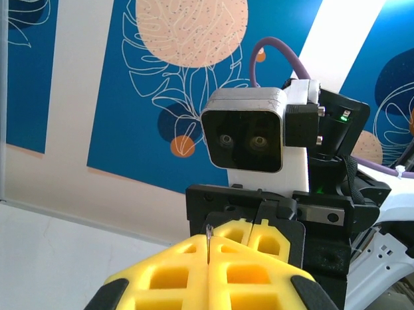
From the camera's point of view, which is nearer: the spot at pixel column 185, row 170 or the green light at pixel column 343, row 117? It's the green light at pixel column 343, row 117.
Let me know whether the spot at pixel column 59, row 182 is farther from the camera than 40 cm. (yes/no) yes
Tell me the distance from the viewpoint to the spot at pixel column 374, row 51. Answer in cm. Roughly 57.6 cm from the viewpoint.
